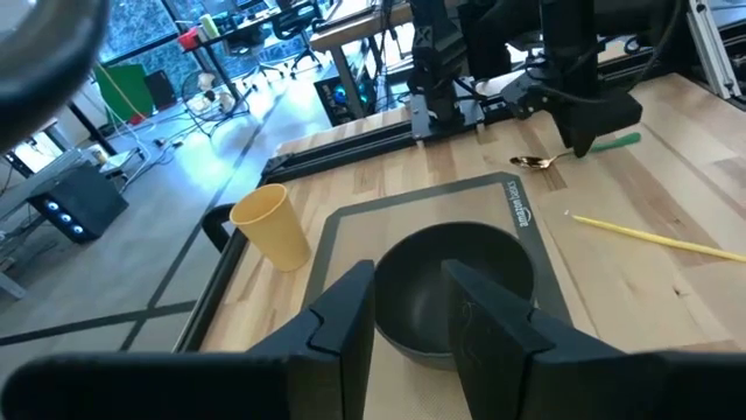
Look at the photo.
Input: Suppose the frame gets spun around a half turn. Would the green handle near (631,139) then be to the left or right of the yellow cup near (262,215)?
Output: Left.
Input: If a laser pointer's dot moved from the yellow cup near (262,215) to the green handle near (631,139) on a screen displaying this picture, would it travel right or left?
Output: Right.
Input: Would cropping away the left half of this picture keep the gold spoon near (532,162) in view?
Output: Yes.
